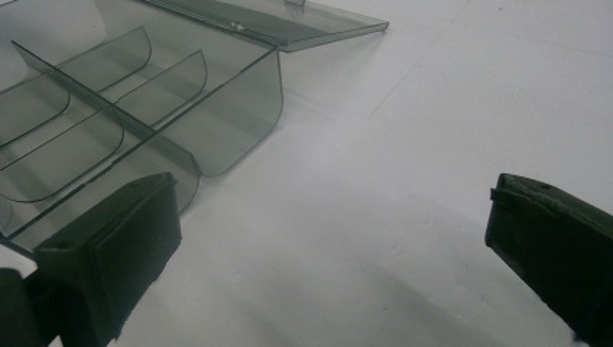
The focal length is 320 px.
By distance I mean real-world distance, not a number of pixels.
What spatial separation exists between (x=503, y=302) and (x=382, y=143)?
0.09 meters

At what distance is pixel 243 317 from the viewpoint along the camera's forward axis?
11.2 cm

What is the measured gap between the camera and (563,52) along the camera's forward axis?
0.21 meters

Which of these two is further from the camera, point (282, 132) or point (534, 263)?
point (282, 132)

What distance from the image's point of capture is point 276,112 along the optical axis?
0.558ft

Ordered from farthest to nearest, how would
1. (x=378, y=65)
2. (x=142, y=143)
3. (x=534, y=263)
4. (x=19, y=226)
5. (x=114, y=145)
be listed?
(x=378, y=65)
(x=114, y=145)
(x=19, y=226)
(x=142, y=143)
(x=534, y=263)

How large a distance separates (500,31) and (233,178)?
224 millimetres

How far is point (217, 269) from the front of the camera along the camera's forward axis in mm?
124

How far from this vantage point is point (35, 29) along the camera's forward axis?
26.4 centimetres

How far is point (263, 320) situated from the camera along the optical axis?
0.366 feet

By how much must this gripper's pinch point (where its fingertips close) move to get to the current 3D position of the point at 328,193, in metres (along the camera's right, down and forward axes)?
(0.002, 0.003, 0.033)

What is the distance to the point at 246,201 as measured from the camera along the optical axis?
14.4 centimetres

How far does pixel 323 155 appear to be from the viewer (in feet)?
0.53

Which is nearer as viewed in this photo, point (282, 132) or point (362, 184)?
point (362, 184)

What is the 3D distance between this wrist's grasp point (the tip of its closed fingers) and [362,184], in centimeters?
3.9

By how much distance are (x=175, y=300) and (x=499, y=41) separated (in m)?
0.26

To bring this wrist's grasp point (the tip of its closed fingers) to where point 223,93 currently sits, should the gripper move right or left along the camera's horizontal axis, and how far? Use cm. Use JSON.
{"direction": "left", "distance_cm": 4.3}

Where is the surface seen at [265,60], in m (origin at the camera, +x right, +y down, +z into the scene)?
(-0.018, -0.051, 0.140)

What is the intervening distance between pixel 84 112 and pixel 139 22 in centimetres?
6.9

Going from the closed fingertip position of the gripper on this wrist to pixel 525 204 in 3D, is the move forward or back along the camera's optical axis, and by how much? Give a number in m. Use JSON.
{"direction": "back", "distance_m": 0.039}

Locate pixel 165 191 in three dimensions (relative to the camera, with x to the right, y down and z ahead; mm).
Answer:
(-33, 4, 73)

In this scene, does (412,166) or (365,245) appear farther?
(412,166)

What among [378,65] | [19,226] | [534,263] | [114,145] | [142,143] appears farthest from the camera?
[378,65]

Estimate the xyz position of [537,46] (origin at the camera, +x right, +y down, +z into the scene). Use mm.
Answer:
(160, -87, 216)

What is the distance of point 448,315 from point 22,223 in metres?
0.18

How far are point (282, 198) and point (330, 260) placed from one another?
3.6cm

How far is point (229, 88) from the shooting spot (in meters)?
0.13
